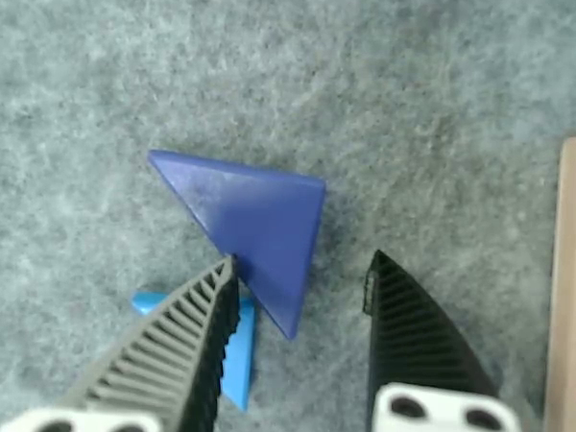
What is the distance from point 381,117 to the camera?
112 mm

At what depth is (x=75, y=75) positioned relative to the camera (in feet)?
0.347

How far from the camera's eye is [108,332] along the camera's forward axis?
11.8cm

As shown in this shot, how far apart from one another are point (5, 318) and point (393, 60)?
0.122 meters

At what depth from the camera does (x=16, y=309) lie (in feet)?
0.379

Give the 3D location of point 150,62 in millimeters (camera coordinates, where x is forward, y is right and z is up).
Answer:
(106, -34, 37)

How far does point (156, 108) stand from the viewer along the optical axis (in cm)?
10.8

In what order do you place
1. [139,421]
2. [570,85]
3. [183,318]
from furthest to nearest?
[570,85] → [183,318] → [139,421]

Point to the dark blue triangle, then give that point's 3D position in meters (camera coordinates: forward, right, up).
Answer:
[256,214], at (0.106, -0.008, 0.000)

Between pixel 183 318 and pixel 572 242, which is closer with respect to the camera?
pixel 183 318

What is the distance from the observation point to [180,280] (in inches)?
4.59

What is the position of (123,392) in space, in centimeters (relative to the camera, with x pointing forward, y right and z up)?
(7.3, -2.8, -3.0)

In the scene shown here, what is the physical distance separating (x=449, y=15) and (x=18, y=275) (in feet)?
0.421

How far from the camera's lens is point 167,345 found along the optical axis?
8.5 cm

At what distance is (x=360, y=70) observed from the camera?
0.109 m

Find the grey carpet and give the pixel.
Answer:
[409, 84]

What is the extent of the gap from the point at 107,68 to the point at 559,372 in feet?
0.475

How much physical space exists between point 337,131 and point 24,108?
78 mm

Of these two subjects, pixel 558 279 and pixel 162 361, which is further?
pixel 558 279
